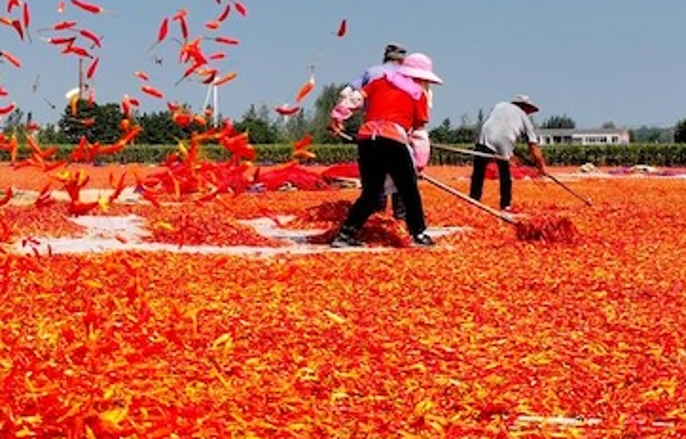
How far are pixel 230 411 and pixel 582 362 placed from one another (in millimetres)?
1752

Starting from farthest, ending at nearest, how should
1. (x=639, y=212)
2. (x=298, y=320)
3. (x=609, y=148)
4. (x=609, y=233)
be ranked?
(x=609, y=148), (x=639, y=212), (x=609, y=233), (x=298, y=320)

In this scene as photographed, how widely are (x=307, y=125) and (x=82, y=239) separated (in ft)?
122

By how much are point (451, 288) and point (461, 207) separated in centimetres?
723

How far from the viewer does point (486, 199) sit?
1742 centimetres

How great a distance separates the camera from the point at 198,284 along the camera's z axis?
650 centimetres

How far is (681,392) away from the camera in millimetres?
4572

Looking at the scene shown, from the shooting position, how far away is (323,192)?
17.8 meters

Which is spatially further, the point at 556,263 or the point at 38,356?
the point at 556,263

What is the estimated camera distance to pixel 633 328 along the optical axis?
5816 mm

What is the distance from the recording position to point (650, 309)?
252 inches

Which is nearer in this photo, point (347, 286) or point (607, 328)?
point (607, 328)

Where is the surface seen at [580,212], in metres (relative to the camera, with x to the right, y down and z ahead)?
(2.76, -0.09, 14.08)

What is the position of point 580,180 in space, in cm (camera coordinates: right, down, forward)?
(479, -83, 2437)

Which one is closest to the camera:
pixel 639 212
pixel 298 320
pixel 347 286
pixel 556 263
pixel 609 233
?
pixel 298 320

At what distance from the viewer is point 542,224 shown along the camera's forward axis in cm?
985

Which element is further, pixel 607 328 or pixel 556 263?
pixel 556 263

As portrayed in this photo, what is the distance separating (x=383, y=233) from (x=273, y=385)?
18.6 feet

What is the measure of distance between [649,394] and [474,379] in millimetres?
629

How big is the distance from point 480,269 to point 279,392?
3745mm

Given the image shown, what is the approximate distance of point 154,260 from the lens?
25.1ft

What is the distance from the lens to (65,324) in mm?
4777

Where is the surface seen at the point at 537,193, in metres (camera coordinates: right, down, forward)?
(2.99, -0.42, 18.57)
